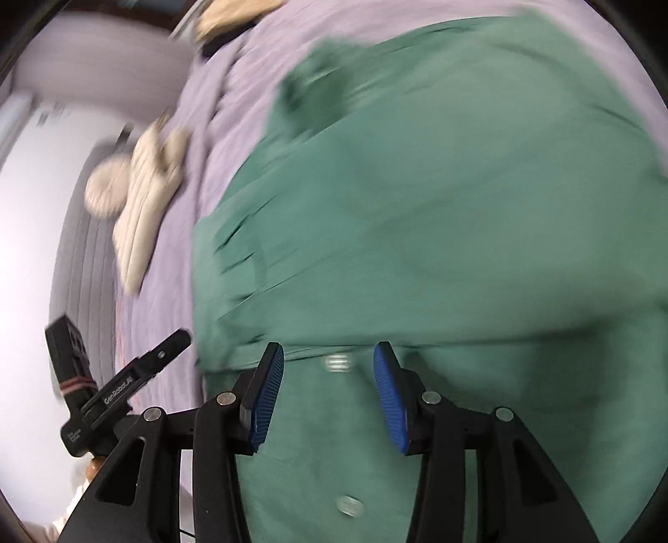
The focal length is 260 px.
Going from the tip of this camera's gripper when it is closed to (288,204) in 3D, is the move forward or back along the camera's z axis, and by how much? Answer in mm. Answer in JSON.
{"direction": "forward", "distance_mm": 64}

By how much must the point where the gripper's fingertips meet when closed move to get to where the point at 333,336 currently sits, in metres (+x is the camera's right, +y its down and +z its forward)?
(0.003, -0.005, 0.025)

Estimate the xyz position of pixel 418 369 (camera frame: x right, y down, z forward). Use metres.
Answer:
(0.047, 0.045, 0.122)

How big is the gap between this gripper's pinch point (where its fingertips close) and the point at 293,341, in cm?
5.4

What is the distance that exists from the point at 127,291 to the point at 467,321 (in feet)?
2.262

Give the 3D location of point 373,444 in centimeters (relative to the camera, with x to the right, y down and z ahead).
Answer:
(2.7, 9.4, 12.8)

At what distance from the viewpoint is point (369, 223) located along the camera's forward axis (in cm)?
14.4

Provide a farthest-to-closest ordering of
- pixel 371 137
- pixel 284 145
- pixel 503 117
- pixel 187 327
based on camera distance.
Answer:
1. pixel 187 327
2. pixel 284 145
3. pixel 371 137
4. pixel 503 117

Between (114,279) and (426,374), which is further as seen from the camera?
(114,279)

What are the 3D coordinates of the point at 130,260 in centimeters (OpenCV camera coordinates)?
(-43.4, -5.3, 44.3)

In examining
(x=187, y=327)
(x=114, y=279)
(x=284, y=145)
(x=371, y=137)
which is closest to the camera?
(x=371, y=137)

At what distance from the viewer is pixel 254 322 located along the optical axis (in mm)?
210

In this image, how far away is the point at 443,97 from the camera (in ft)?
0.376

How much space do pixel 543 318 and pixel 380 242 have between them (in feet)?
0.311

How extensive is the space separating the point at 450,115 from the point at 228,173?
284 millimetres

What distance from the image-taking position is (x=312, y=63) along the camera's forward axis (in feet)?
0.613

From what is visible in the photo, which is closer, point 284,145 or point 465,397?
point 465,397

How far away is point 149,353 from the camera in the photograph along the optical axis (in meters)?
0.181

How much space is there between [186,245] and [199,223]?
0.077 metres

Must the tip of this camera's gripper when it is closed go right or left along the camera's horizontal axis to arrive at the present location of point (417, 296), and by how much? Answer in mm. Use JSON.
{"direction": "right", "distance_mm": 44}

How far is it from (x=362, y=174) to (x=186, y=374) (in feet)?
1.150

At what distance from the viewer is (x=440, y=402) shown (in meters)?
0.073

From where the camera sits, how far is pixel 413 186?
12.8 cm

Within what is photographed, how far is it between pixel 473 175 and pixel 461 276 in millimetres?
53

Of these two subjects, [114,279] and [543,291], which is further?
[114,279]

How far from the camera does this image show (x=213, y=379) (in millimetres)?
270

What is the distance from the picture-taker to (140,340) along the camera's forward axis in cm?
49.8
